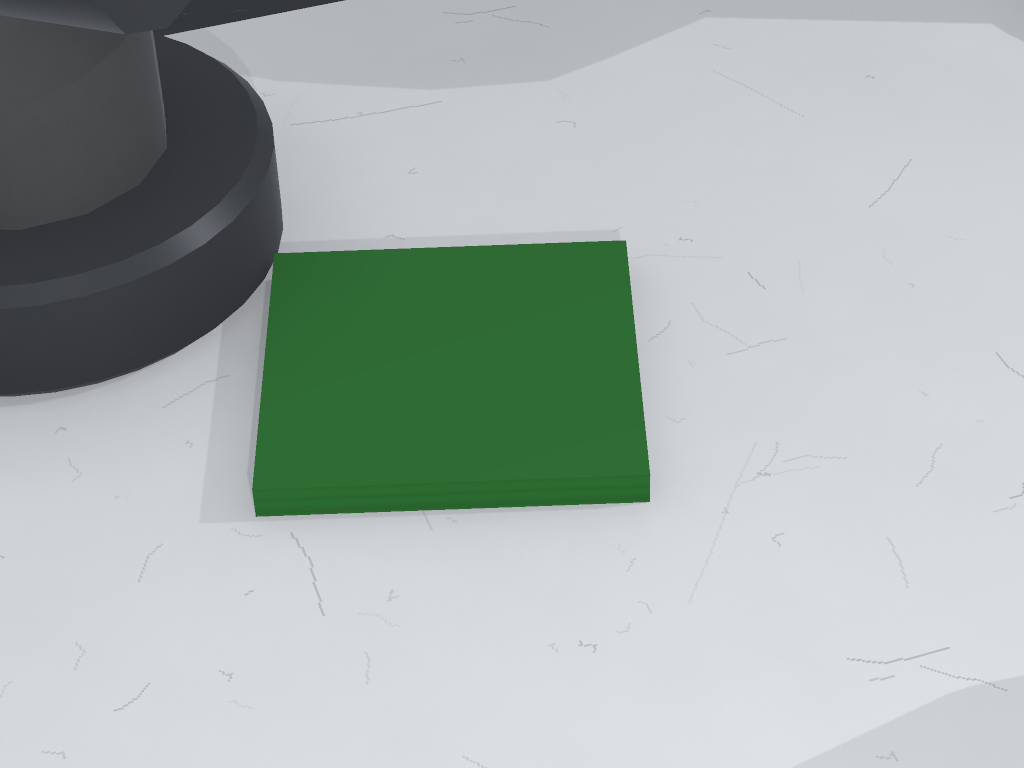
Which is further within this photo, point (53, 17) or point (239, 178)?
point (239, 178)

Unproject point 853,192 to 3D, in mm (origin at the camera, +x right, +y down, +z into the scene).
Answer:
(96, -54, 657)

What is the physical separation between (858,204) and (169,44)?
199 millimetres

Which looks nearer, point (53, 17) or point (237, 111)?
point (53, 17)

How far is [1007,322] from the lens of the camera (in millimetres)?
609

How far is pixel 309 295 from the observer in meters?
0.61

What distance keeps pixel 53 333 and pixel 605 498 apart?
5.68 inches

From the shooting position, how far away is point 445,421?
57.2 centimetres

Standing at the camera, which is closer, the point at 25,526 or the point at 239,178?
the point at 25,526

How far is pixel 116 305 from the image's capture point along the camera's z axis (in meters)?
0.58

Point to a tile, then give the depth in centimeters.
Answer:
(450,380), 58.4 centimeters

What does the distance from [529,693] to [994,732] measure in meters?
0.10

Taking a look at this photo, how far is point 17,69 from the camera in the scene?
567mm

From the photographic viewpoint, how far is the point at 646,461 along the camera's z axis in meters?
0.56

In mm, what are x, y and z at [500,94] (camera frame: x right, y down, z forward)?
(-3, -87, 701)

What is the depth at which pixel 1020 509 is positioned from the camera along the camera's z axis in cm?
55.4

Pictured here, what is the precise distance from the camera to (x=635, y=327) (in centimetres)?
61.2

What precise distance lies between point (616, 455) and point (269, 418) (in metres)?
0.09
